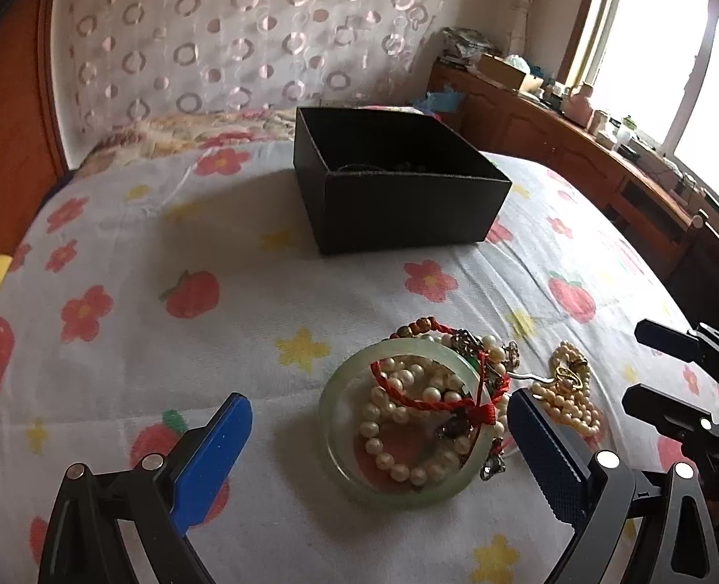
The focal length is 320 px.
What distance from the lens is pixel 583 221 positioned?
1.013 feet

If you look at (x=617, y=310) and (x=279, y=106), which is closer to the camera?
(x=617, y=310)

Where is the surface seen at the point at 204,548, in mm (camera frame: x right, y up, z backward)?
(-63, -98, -82)

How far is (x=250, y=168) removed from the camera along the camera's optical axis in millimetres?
262

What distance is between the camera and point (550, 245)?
0.252 m

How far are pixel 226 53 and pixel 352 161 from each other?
1.796 meters

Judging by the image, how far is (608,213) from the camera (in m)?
0.996

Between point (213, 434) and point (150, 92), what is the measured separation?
2.079 m

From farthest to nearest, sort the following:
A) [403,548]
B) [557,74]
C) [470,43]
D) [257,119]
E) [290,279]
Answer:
[470,43]
[557,74]
[257,119]
[290,279]
[403,548]

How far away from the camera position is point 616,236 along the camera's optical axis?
0.309 metres

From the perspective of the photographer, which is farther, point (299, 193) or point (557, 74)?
point (557, 74)

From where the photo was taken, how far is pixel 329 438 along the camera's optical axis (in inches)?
4.82

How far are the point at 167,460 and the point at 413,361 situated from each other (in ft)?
0.349

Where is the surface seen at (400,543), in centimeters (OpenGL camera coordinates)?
(1.4, -9.9, -9.5)

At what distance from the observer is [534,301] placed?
0.198 metres

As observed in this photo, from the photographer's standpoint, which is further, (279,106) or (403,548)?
(279,106)

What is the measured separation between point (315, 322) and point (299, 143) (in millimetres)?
146

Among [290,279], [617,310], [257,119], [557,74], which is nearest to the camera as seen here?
[290,279]

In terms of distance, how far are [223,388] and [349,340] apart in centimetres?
6.7

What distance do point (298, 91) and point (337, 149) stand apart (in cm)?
184.8

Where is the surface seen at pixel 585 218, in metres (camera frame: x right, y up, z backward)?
(0.280, 0.096, -0.316)

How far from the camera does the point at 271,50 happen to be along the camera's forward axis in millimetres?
1403

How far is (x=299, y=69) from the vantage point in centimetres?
156.0
